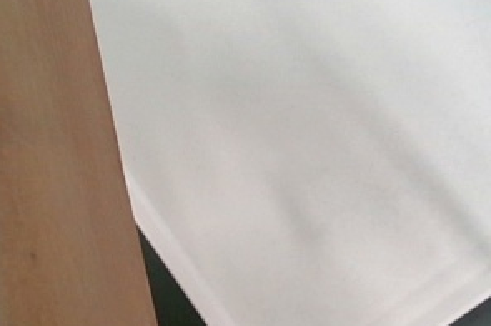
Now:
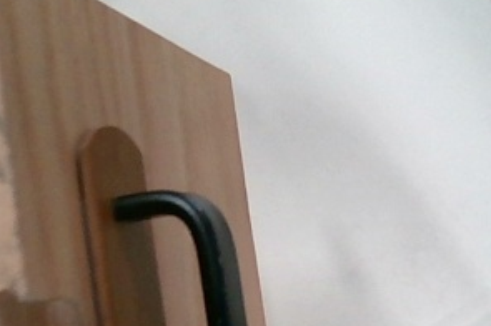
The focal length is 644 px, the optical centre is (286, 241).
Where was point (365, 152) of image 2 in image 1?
[327, 76]
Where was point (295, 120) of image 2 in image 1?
[242, 43]
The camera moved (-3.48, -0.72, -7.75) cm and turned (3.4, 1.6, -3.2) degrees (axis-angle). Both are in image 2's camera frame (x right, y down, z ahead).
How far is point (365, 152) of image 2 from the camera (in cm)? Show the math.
Match in image 1: (327, 76)
Lens distortion: small
With the camera's turn undone = (327, 76) rotated by (-3.4, -1.6, 3.2) degrees = (317, 118)
Disparity in x = 317 - 365 = -48 px
Pixels from centre = 317 - 286 = 31 px
Depth = (focal length * move right - pixels from centre * move ahead) / disparity = (644 * (-3.48) - 31 * (-7.75)) / (-48) = (-2241.12 - (-240.25)) / (-48) = -2000.87 / (-48) = 41.7 cm
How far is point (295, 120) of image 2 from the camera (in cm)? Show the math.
Match in image 1: (242, 43)
Lens distortion: small
With the camera's turn undone = (242, 43) rotated by (-3.4, -1.6, 3.2) degrees = (235, 81)
Disparity in x = 235 - 295 = -60 px
Pixels from centre = 235 - 286 = -51 px
Depth = (focal length * move right - pixels from centre * move ahead) / disparity = (644 * (-3.48) - (-51) * (-7.75)) / (-60) = (-2241.12 - 395.25) / (-60) = -2636.37 / (-60) = 43.9 cm
